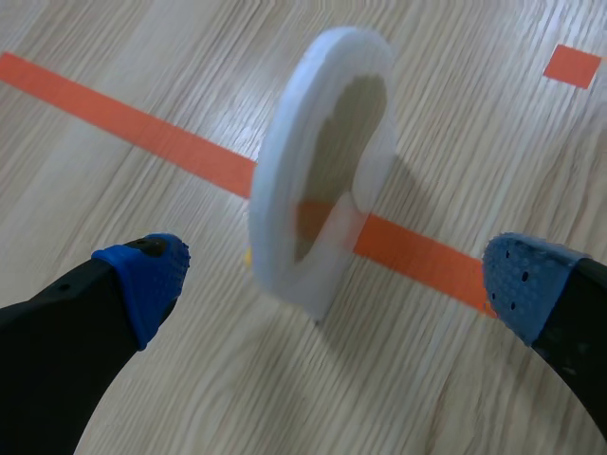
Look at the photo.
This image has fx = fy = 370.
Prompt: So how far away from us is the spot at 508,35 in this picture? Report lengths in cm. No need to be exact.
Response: Approximately 18 centimetres

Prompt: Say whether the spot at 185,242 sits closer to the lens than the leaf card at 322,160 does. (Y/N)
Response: N

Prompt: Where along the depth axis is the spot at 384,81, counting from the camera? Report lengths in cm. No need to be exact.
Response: Approximately 12 centimetres

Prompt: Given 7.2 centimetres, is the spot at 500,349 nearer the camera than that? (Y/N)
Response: N

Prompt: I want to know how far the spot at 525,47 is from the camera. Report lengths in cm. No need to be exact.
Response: Approximately 18 centimetres

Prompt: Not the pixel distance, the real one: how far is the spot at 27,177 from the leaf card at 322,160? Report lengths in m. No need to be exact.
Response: Approximately 0.21 metres

